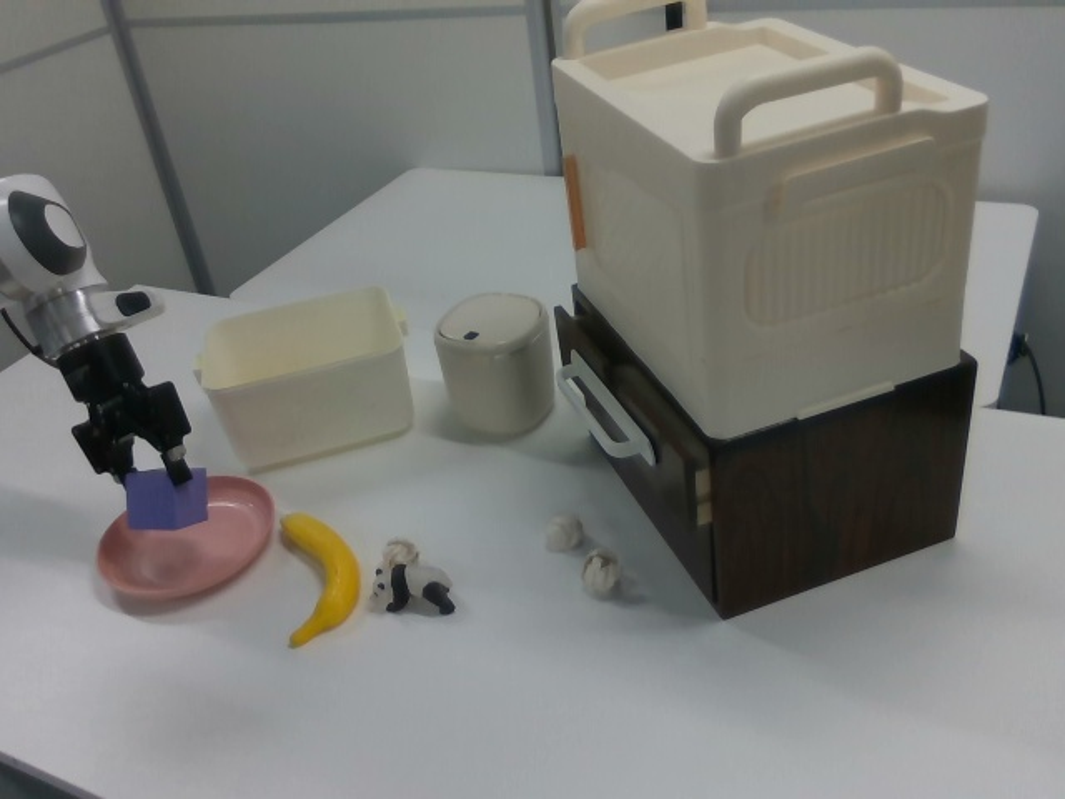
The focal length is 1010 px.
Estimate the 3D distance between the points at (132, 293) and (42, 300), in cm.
8.6
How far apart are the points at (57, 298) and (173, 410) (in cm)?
15.9
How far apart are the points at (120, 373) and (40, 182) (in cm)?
21.2
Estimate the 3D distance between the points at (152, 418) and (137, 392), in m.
0.04
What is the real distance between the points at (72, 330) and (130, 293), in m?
0.07
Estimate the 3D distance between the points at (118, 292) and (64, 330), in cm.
6.7
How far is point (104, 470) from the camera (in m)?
1.10
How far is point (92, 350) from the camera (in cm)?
103.8
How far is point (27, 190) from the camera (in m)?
1.01
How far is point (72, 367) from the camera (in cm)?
104.0
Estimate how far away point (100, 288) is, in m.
1.05
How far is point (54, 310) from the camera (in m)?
1.02
